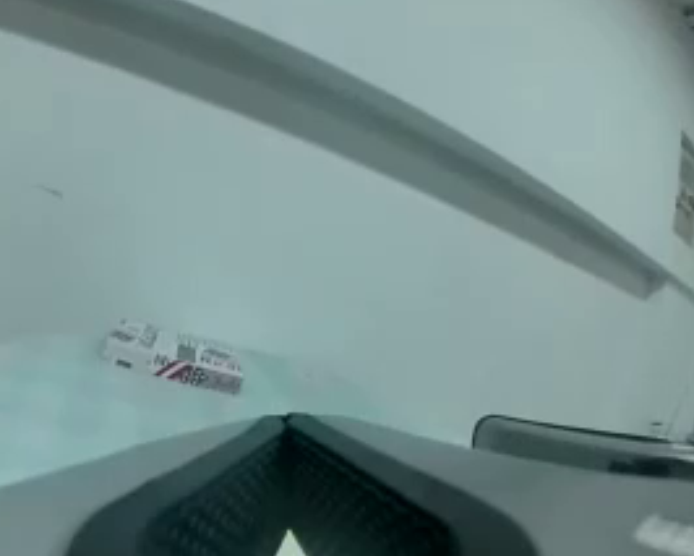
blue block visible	False.
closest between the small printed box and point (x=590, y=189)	The small printed box.
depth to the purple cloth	Not in frame.
